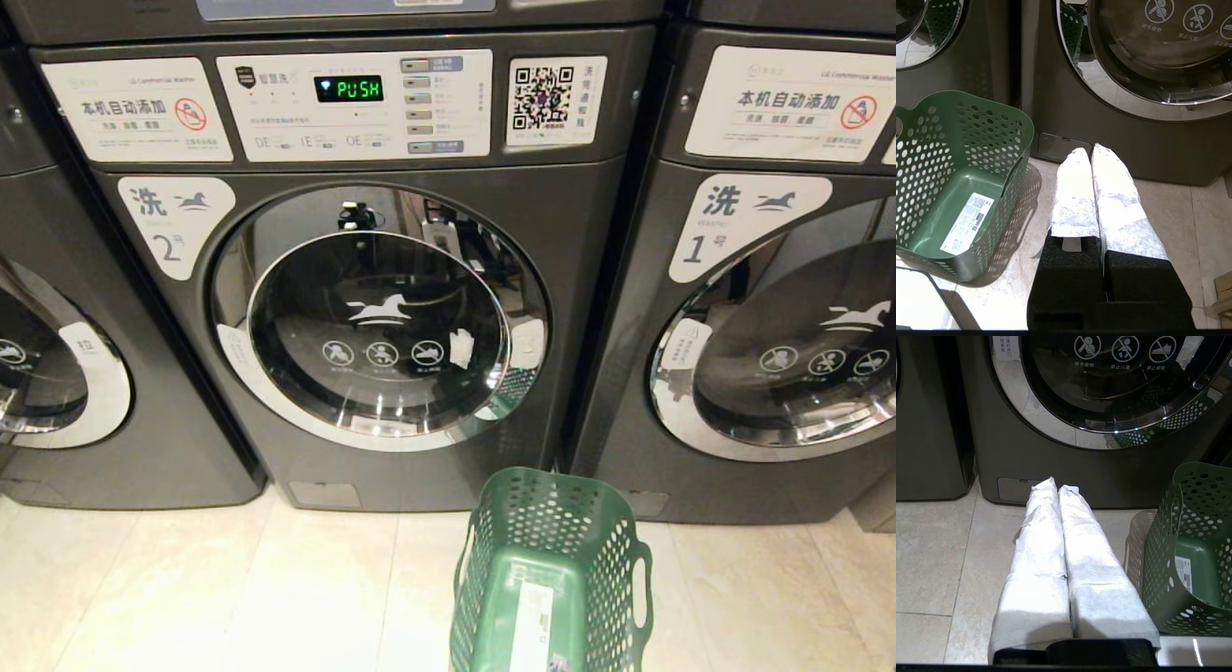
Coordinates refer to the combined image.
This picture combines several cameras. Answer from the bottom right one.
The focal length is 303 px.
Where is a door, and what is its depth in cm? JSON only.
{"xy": [1117, 382], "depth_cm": 67.8}
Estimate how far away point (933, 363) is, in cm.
65.6
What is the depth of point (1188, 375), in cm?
65.0
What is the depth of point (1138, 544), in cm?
100.5
